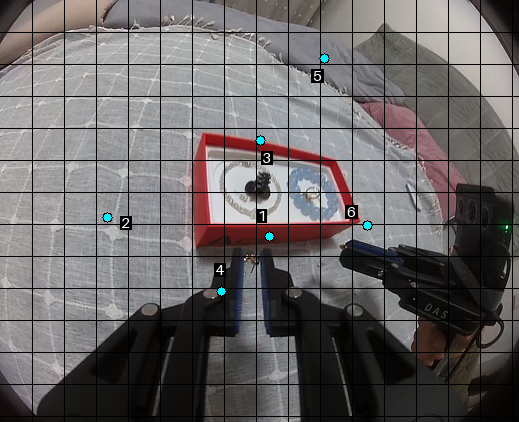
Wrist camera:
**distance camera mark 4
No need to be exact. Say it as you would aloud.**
Eight centimetres.

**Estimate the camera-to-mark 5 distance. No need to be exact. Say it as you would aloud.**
Eighty centimetres.

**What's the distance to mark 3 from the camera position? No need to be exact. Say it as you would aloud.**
Twenty-nine centimetres.

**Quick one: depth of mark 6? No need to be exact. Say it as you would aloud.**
Thirty-one centimetres.

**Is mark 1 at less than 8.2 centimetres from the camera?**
No.

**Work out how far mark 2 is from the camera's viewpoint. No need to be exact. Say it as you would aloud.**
Fifteen centimetres.

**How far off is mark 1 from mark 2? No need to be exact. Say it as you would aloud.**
Sixteen centimetres.

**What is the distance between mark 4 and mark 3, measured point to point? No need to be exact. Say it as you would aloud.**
Twenty-five centimetres.

